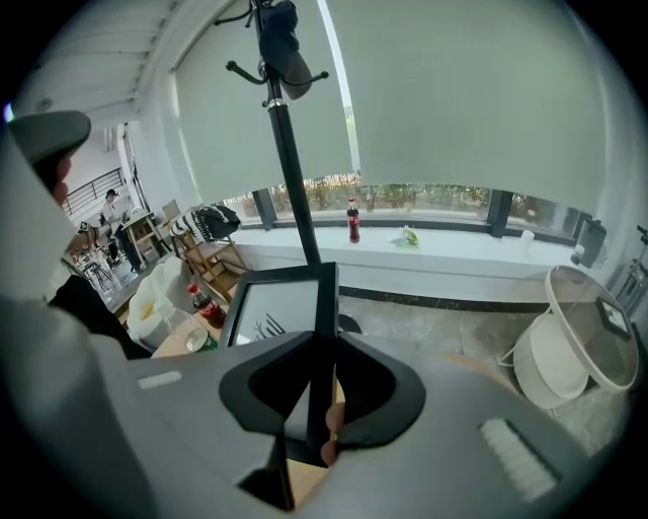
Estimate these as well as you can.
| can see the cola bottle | yes |
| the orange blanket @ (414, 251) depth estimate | not in frame |
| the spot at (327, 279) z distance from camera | 124 mm |
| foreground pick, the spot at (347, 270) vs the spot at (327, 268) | the spot at (327, 268) |
